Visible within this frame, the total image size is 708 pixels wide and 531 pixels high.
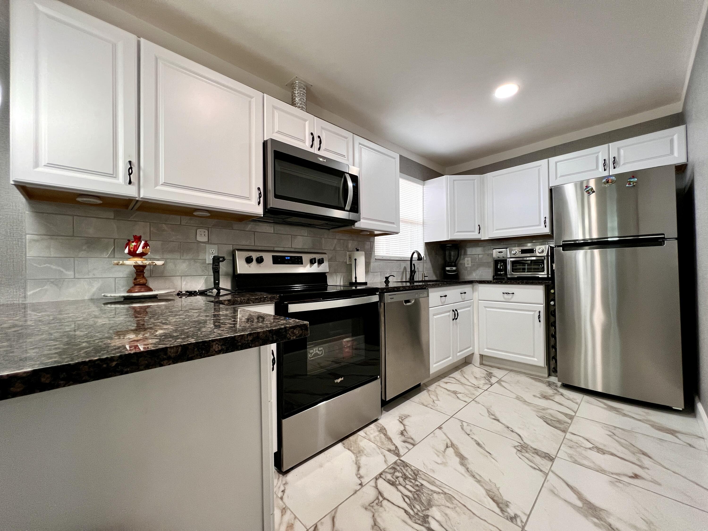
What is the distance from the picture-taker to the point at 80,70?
1.27 metres

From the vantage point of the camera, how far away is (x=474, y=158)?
12.6 feet

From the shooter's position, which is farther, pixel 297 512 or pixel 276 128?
pixel 276 128

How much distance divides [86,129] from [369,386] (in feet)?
6.66

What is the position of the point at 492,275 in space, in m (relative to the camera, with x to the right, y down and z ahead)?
(1.62, 0.11, 3.47)

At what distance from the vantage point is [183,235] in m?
1.81

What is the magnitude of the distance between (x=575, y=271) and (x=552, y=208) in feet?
2.34

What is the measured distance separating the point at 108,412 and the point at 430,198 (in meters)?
3.58

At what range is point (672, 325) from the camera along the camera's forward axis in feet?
6.90

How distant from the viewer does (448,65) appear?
6.81ft

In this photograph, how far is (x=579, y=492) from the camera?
4.61 feet

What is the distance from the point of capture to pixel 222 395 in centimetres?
64

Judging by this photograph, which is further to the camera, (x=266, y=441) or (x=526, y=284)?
(x=526, y=284)

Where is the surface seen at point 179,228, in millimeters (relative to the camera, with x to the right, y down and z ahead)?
(-1055, -224, 1799)

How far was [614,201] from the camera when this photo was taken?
2.35 metres

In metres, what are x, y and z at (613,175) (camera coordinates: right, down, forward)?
(2.03, -0.70, 2.33)

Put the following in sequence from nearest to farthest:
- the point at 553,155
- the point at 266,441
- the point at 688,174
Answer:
the point at 266,441 < the point at 688,174 < the point at 553,155

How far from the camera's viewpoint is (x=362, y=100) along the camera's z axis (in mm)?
2494

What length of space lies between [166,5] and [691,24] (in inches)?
117

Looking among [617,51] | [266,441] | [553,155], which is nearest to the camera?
[266,441]

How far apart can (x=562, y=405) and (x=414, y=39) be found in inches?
110

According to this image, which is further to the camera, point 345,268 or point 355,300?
point 345,268

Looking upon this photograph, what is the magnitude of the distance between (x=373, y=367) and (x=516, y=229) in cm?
224
